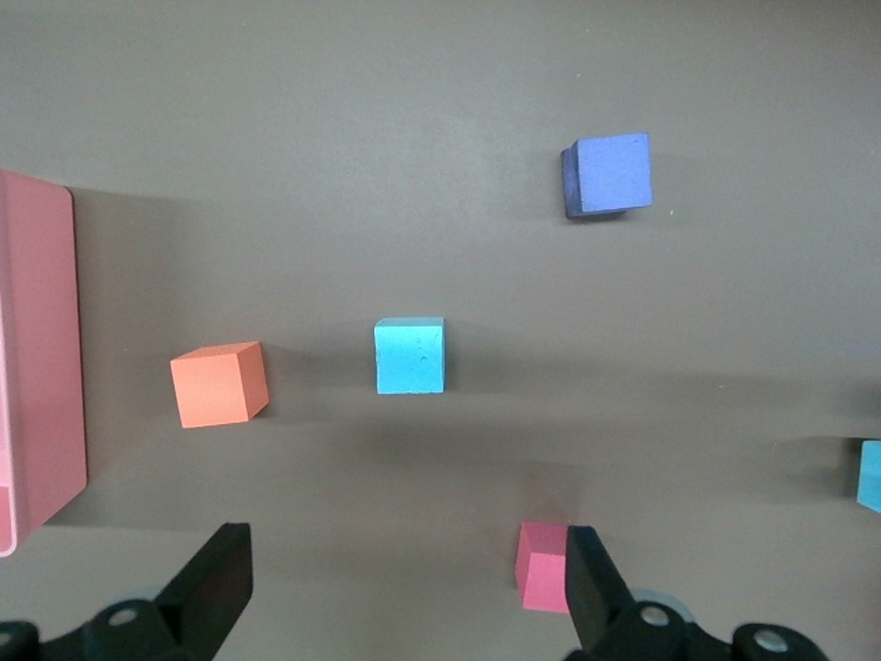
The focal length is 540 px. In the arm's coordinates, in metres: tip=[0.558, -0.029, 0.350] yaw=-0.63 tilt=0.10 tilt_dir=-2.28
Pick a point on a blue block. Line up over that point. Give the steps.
Blue block: at (410, 354)
Spot straight below the gripper: (435, 343)
Error right in the image ≈ -0.021 m
Error up in the image ≈ -0.009 m
Image right, in the arm's axes = (cos(yaw), sin(yaw)) = (cos(-0.63), sin(-0.63)) = (0.808, -0.589)
Image up, in the arm's axes = (-sin(yaw), cos(yaw)) = (0.589, 0.808)
Move = error right × image right + error up × image up = -0.021 × (0.808, -0.589) + (-0.009) × (0.589, 0.808) = (-0.022, 0.005) m
Target = tip + move = (0.558, -0.029) + (-0.022, 0.005) = (0.536, -0.024) m
Length of the move = √((-0.022)² + 0.005²) = 0.023 m
Lined up before the move (within 0.02 m)? 0.023 ≥ 0.02, so no
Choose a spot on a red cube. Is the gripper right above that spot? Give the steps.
Red cube: at (544, 565)
Spot straight below the gripper: (435, 343)
Error right in the image ≈ 0.096 m
Error up in the image ≈ -0.211 m
Image right, in the arm's axes = (cos(yaw), sin(yaw)) = (cos(-0.63), sin(-0.63)) = (0.808, -0.589)
Image up, in the arm's axes = (-sin(yaw), cos(yaw)) = (0.589, 0.808)
Move = error right × image right + error up × image up = 0.096 × (0.808, -0.589) + (-0.211) × (0.589, 0.808) = (-0.047, -0.227) m
Target = tip + move = (0.558, -0.029) + (-0.047, -0.227) = (0.511, -0.256) m
Length of the move = √((-0.047)² + (-0.227)²) = 0.232 m
Lined up (within 0.02 m)? 0.232 ≥ 0.02, so no
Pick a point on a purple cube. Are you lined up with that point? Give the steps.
Purple cube: at (607, 175)
Spot straight below the gripper: (435, 343)
Error right in the image ≈ 0.146 m
Error up in the image ≈ 0.136 m
Image right, in the arm's axes = (cos(yaw), sin(yaw)) = (cos(-0.63), sin(-0.63)) = (0.808, -0.589)
Image up, in the arm's axes = (-sin(yaw), cos(yaw)) = (0.589, 0.808)
Move = error right × image right + error up × image up = 0.146 × (0.808, -0.589) + 0.136 × (0.589, 0.808) = (0.198, 0.024) m
Target = tip + move = (0.558, -0.029) + (0.198, 0.024) = (0.756, -0.005) m
Length of the move = √(0.198² + 0.024²) = 0.199 m
Lined up (within 0.02 m)? 0.199 ≥ 0.02, so no
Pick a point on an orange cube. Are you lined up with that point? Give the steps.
Orange cube: at (216, 386)
Spot straight below the gripper: (435, 343)
Error right in the image ≈ -0.191 m
Error up in the image ≈ -0.034 m
Image right, in the arm's axes = (cos(yaw), sin(yaw)) = (cos(-0.63), sin(-0.63)) = (0.808, -0.589)
Image up, in the arm's axes = (-sin(yaw), cos(yaw)) = (0.589, 0.808)
Move = error right × image right + error up × image up = -0.191 × (0.808, -0.589) + (-0.034) × (0.589, 0.808) = (-0.174, 0.085) m
Target = tip + move = (0.558, -0.029) + (-0.174, 0.085) = (0.384, 0.056) m
Length of the move = √((-0.174)² + 0.085²) = 0.194 m
Lined up (within 0.02 m)? 0.194 ≥ 0.02, so no
